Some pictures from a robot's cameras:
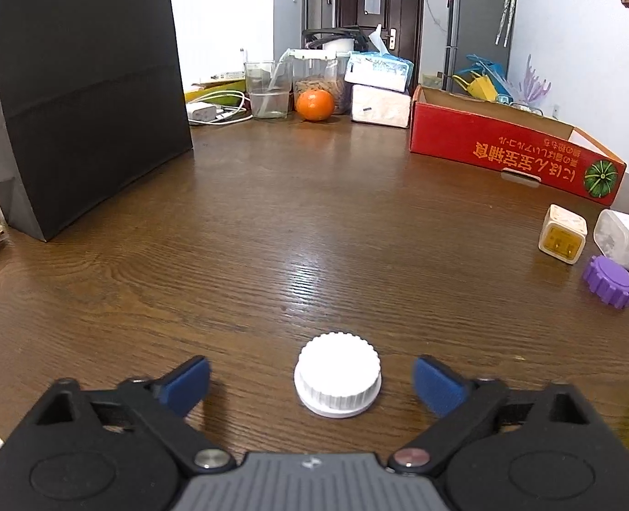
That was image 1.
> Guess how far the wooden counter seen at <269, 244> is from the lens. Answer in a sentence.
Relative to the camera, the wooden counter seen at <269, 244> sits at a depth of 0.253 metres.
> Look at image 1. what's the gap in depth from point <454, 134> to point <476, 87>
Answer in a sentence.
The distance from the camera to point <476, 87> exceeds that to point <454, 134> by 1.871 metres.
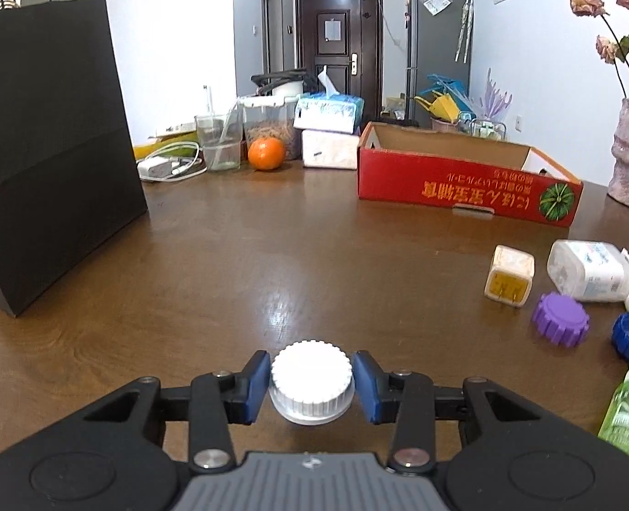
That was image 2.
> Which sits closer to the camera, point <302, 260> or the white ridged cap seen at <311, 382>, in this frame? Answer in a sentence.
Looking at point <302, 260> and the white ridged cap seen at <311, 382>, what sits nearer the lens is the white ridged cap seen at <311, 382>.
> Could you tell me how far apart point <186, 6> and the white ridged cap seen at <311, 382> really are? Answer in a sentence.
As the crow flies, point <186, 6> to the white ridged cap seen at <311, 382> is 3.159 metres.
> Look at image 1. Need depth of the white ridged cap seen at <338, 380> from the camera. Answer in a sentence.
The distance between the lens and the white ridged cap seen at <338, 380> is 0.141 metres.
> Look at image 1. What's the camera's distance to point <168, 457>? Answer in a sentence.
Point <168, 457> has a depth from the camera of 0.054 metres.
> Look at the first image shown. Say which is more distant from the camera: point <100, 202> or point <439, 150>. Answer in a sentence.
Comparing how far point <100, 202> and point <439, 150> are from the camera, the farther is point <439, 150>.
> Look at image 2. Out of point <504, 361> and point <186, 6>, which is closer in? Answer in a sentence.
Between point <504, 361> and point <186, 6>, the one that comes first in depth is point <504, 361>.
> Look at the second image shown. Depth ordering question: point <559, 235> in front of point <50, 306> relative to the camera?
No.
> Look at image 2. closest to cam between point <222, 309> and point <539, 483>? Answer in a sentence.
In the comparison between point <222, 309> and point <539, 483>, the closer to the camera is point <539, 483>.
